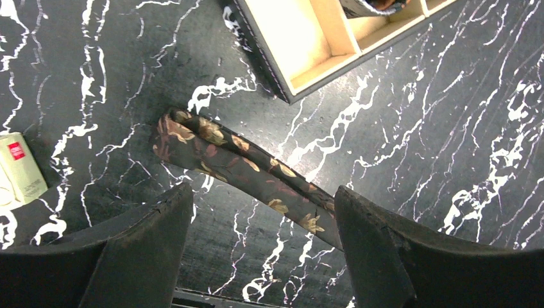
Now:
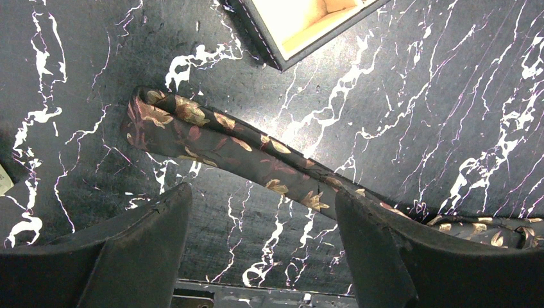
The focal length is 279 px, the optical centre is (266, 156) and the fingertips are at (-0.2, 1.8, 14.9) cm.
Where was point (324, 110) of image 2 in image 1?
[326, 138]
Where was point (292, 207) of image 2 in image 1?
[293, 227]
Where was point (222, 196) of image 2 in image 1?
[229, 212]
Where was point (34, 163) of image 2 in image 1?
[68, 171]
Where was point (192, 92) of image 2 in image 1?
[210, 116]
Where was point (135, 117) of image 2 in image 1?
[162, 132]
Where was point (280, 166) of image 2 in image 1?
[283, 188]
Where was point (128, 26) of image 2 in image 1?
[161, 59]
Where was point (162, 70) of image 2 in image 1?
[186, 97]
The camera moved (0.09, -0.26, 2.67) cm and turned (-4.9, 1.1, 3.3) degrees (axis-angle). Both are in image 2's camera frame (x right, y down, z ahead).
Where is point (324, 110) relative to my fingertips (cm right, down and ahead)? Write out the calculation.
Match in image 1: (326, 138)
Lens distortion: small
Corrected for the turn = (326, 138) rotated by (4.9, -1.1, -3.3) degrees = (319, 111)
Parallax in x = 319 - 324 = -5 px, too small to triangulate
Depth by eye ≈ 24.9 cm
Right of the camera = (x - centre x) * depth / focal length = (324 - 266) * 24.9 / 279 = 5.2 cm
Down from the camera = (y - centre y) * depth / focal length = (110 - 156) * 24.9 / 279 = -4.1 cm
Offset = (right, down, depth) - fingertips = (5.2, -4.1, 24.9) - (-0.2, 1.8, 14.9) = (5.4, -5.9, 10.0) cm
Between the fingers? no
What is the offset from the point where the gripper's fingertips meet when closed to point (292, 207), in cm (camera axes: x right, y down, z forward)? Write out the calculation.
Match in image 1: (293, 227)
Lens distortion: small
Corrected for the turn = (293, 227) rotated by (4.9, -1.1, -3.3) degrees = (290, 201)
Parallax in y = 201 - 207 = -6 px, too small to triangulate
Depth by eye ≈ 28.3 cm
Right of the camera = (x - centre x) * depth / focal length = (292 - 266) * 28.3 / 279 = 2.6 cm
Down from the camera = (y - centre y) * depth / focal length = (207 - 156) * 28.3 / 279 = 5.2 cm
Offset = (right, down, depth) - fingertips = (2.6, 5.2, 28.3) - (-0.2, 1.8, 14.9) = (2.8, 3.4, 13.4) cm
Between the fingers? no
